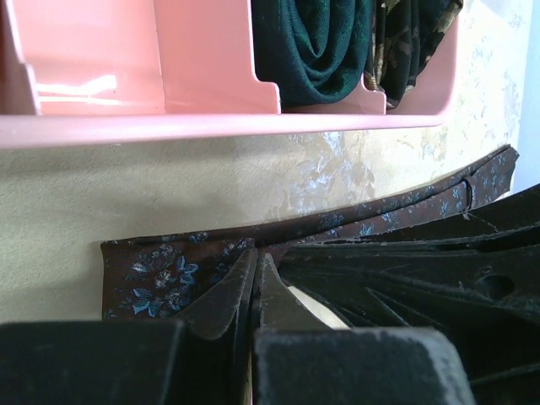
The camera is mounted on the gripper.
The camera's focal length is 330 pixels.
How far left/right must the TCP travel to sit in line with the pink tray at (98, 71)? (Unit: cm) Use a full sentence.
=> The left-right offset of the pink tray at (98, 71) with respect to the end effector is 6.2 cm to the left.
Need depth of the pink tray at (98, 71) from the camera. (Unit: cm) Use a full sentence.
=> Looking through the camera, the pink tray at (98, 71) is about 13.0 cm away.
